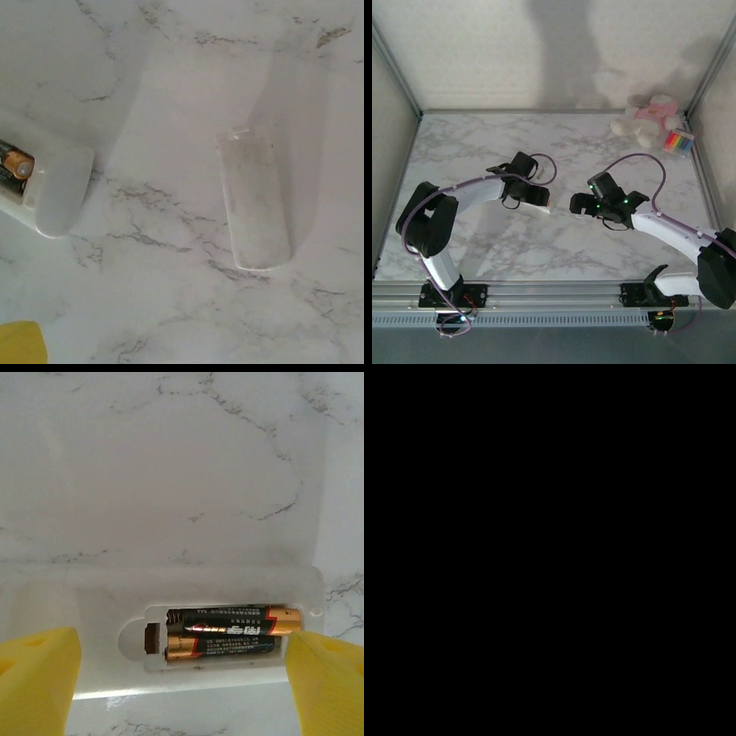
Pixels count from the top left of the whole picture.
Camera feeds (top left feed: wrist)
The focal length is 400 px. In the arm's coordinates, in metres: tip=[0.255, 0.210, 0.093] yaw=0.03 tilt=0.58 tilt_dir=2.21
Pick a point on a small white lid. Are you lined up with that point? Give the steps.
Small white lid: at (255, 201)
Where the gripper would land: (310, 281)
Gap right in the picture ≈ -0.022 m
Gap up in the picture ≈ 0.034 m
Picture right, in the arm's axes = (cos(yaw), sin(yaw)) = (cos(0.03), sin(0.03)) = (1.000, 0.030)
Picture up, in the arm's axes = (-sin(yaw), cos(yaw)) = (-0.030, 1.000)
Move = gap right * picture right + gap up * picture up = -0.022 * (1.000, 0.030) + 0.034 * (-0.030, 1.000) = (-0.023, 0.033) m
Target = tip + move = (0.255, 0.210) + (-0.023, 0.033) = (0.232, 0.243) m
Length of the move = sqrt((-0.023)^2 + 0.033^2) = 0.040 m
Lined up (within 0.02 m)? 0.040 >= 0.02, so no
